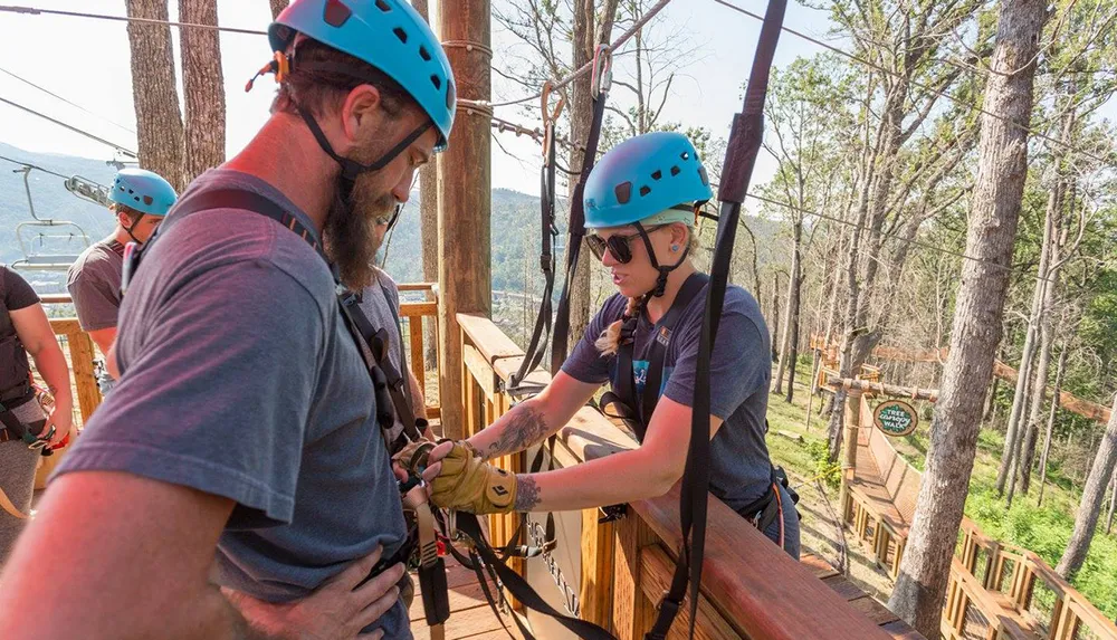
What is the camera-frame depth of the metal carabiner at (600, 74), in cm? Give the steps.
Edge pixels: (600, 44), (597, 97)
True size across the view ≈ 22.5 cm
Apparent size = √((600 - 597)² + (97 - 44)²) = 53 px
Focal length ≈ 540 px
Distance = focal length · true size / apparent size = 540 · 22.5 / 53 = 229.2 cm
